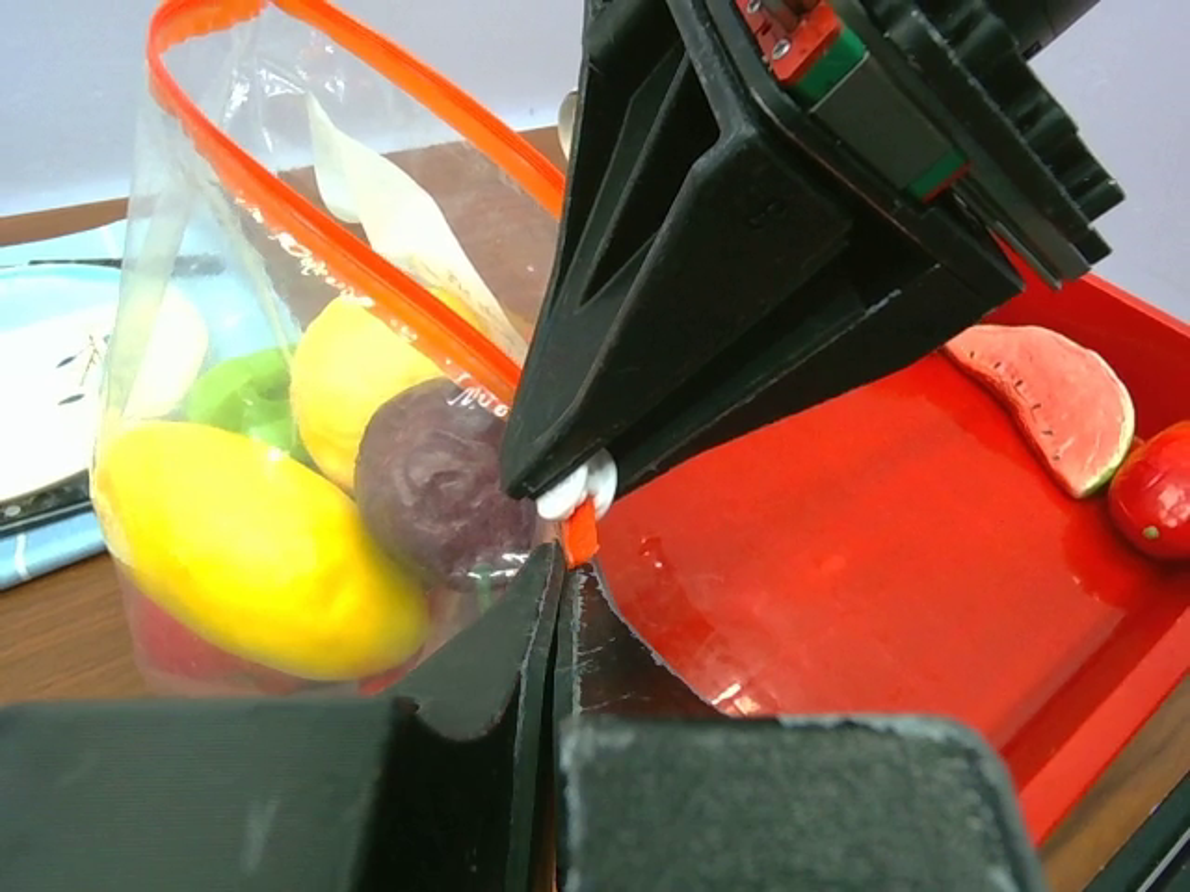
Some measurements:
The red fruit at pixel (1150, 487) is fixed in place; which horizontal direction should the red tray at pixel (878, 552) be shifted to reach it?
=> Right.
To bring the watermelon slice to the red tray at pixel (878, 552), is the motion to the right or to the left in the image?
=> Left.
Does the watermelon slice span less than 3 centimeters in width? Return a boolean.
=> False
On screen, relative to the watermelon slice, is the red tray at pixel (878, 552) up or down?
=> Down.
